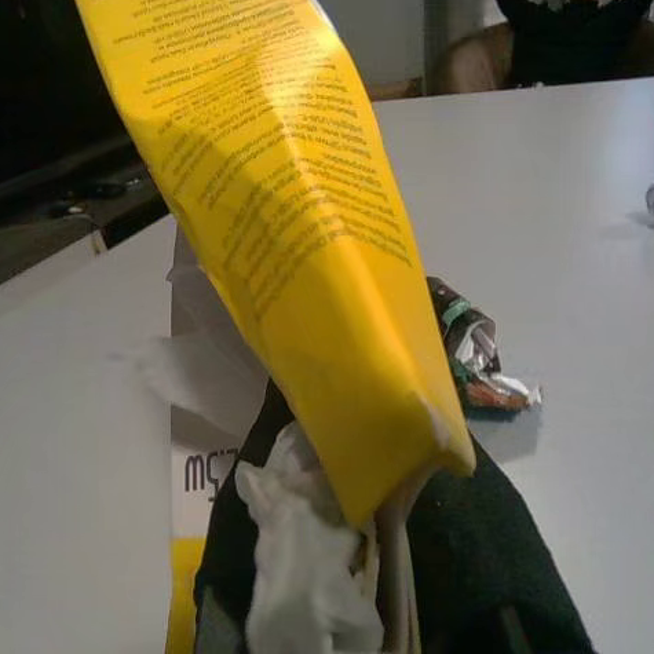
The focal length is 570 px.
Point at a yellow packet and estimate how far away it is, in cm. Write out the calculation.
Location: (237, 92)
Edge pixels: (204, 266), (392, 173)
Apparent size = sqrt((392 - 204)**2 + (266 - 173)**2) = 210 px
Real size ~ 3.0 cm
Depth = focal length * real size / apparent size = 570 * 3.0 / 210 = 8.1 cm
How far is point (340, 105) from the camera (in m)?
0.087
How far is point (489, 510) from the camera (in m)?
0.064
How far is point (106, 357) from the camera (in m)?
0.393
